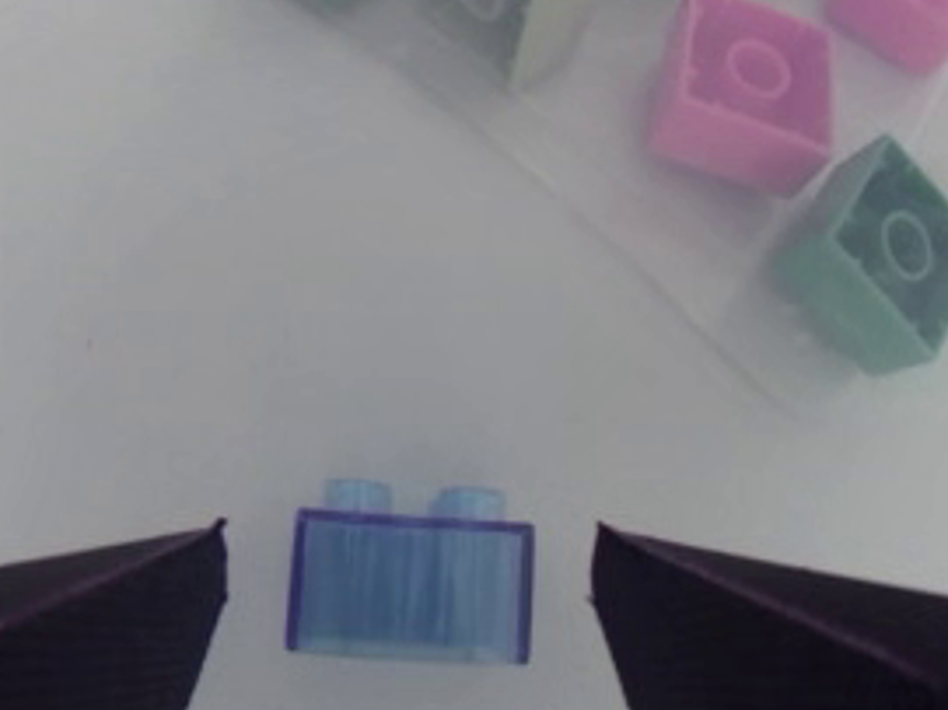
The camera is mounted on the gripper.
the blue brick maximum length (inches) ... 1.2
